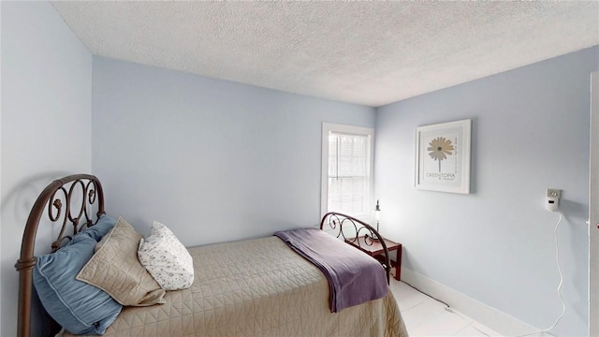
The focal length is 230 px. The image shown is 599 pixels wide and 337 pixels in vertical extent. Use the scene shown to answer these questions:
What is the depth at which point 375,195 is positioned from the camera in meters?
3.38

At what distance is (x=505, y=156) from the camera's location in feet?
6.84

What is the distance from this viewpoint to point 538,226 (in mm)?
1897

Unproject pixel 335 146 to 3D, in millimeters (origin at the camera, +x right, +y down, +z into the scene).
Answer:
(499, -305, 3172)

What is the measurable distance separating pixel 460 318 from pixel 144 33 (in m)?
3.67

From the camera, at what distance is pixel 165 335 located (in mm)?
1196

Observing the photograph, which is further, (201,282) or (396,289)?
(396,289)

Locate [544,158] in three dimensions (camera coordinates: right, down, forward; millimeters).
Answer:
(1997, -80, 1868)

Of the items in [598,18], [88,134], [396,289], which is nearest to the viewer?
[598,18]

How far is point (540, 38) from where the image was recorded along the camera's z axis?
1.57 metres

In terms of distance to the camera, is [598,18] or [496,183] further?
[496,183]

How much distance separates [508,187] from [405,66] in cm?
144

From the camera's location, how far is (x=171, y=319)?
4.09 ft

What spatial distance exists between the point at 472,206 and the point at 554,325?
104cm

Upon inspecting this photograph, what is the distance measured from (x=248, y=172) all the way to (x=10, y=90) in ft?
5.60

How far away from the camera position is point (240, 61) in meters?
1.97

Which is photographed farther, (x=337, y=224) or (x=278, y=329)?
(x=337, y=224)

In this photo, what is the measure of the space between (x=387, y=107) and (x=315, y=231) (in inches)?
78.3

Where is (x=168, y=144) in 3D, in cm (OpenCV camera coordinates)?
(-123, -22, 215)

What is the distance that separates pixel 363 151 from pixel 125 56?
290 cm

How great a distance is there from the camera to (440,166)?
256cm

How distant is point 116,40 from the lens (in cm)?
167

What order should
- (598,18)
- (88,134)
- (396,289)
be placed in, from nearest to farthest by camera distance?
(598,18) → (88,134) → (396,289)
